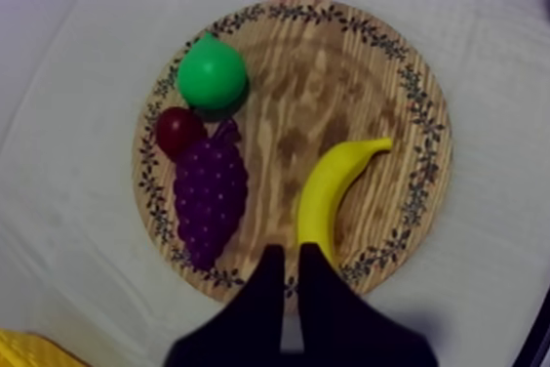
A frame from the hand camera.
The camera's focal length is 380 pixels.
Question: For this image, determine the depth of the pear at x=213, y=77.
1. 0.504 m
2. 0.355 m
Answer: 2

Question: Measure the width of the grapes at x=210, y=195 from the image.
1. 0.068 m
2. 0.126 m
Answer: 1

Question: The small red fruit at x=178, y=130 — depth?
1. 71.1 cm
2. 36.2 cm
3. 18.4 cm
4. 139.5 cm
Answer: 2

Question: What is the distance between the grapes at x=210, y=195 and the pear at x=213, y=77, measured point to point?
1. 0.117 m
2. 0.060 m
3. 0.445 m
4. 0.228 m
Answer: 1

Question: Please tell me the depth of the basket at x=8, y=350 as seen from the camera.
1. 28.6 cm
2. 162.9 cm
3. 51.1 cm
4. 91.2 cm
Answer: 1

